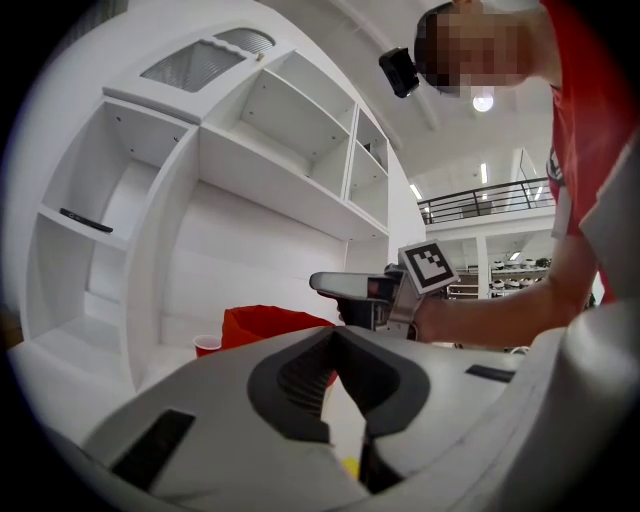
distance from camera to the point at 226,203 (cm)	40.2
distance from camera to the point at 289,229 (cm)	54.7
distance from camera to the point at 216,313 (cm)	37.6
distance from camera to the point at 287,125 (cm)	44.3
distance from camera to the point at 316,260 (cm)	62.2
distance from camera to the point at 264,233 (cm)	48.5
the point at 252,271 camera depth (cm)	45.6
